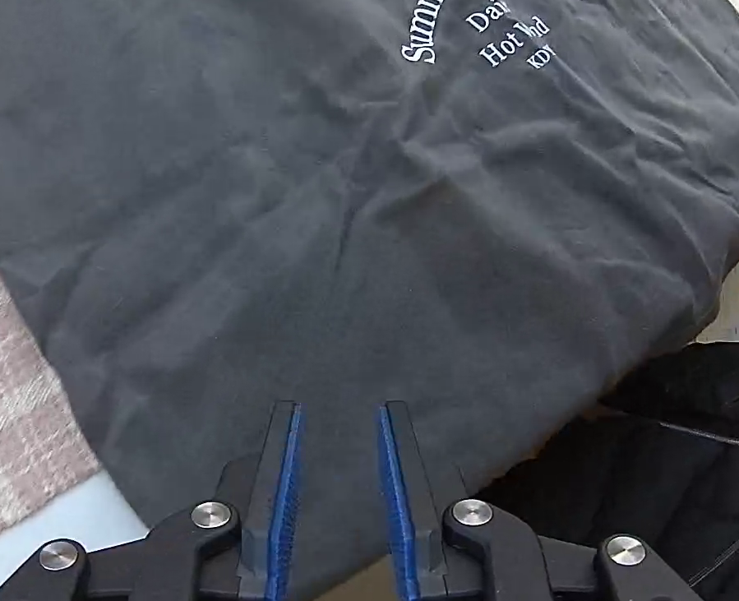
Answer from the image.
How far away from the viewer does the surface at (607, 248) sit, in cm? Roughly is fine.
Approximately 19 cm.

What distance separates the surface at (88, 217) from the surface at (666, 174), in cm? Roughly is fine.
About 25 cm, straight-line.

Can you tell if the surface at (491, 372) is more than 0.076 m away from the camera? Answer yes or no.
Yes

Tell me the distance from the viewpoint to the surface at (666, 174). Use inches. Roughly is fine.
Roughly 8 in from the viewpoint.

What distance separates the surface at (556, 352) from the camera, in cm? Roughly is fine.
About 18 cm.

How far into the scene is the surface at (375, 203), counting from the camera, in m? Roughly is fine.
Roughly 0.19 m.

